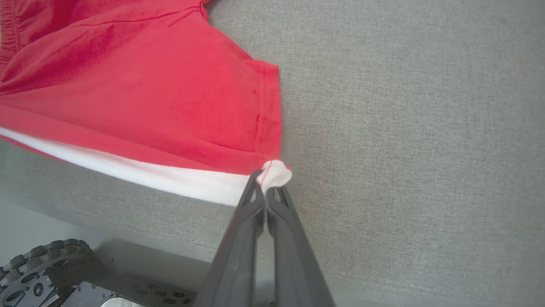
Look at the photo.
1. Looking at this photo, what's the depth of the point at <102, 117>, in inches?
7.3 inches or so.
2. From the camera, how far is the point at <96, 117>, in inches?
The point at <96, 117> sits about 7.3 inches away.
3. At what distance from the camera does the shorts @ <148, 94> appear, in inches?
The depth is 7.5 inches.
